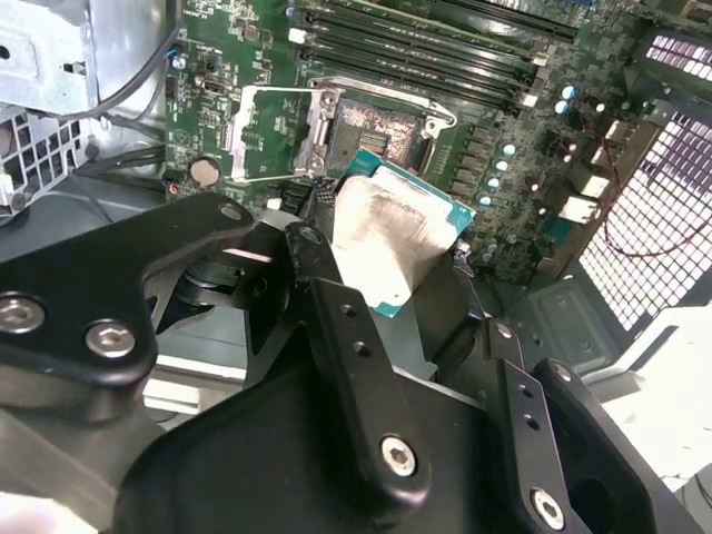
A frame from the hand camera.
Point (615, 147): how much farther than point (362, 304)? Reply in plain English.
The depth gap between point (362, 304) and the farther point (615, 147) is 7.9in.

What's the camera depth reading for point (408, 77)? Reply in plain English.
Point (408, 77) sits 11.1in from the camera.

Which is closer to where the photo was taken from, point (468, 295) or the cpu cover at (268, 134)? Reply in plain English.
Between the cpu cover at (268, 134) and point (468, 295), the nearer to the camera turns out to be point (468, 295).

